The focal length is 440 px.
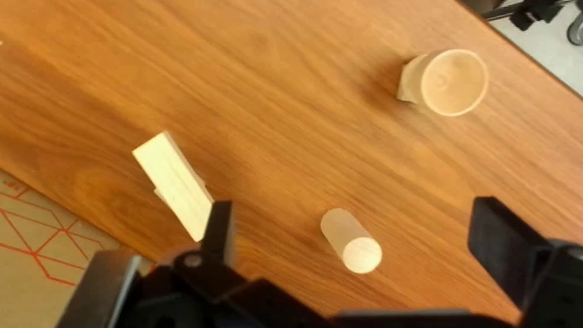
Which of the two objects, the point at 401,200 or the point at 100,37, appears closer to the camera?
the point at 100,37

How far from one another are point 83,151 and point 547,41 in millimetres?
1161

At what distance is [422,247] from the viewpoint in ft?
1.344

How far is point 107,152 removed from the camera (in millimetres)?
379

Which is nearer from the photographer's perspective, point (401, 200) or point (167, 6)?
point (167, 6)

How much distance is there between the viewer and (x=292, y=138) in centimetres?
38.2

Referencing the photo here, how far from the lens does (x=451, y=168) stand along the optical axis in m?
0.394

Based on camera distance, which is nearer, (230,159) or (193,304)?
(193,304)

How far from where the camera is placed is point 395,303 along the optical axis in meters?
0.421

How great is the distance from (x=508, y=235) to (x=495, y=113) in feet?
0.911

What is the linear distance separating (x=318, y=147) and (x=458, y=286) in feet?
0.629

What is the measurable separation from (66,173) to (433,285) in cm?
35.2

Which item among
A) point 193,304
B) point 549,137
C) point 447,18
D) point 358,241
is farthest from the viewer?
point 549,137

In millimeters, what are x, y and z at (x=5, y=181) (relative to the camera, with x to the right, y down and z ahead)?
(-255, 16, 385)

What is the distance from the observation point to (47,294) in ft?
1.055

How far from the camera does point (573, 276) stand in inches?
4.34

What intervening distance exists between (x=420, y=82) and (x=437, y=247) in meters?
0.177

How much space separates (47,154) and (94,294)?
330mm

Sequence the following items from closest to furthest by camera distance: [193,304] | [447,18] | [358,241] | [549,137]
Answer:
[193,304] → [358,241] → [447,18] → [549,137]

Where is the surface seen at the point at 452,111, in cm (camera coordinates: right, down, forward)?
(11.2, -3.7, 30.8)

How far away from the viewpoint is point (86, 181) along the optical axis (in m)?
0.384

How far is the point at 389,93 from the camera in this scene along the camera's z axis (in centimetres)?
37.7

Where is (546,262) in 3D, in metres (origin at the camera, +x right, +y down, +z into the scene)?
(0.073, 0.028, 0.126)
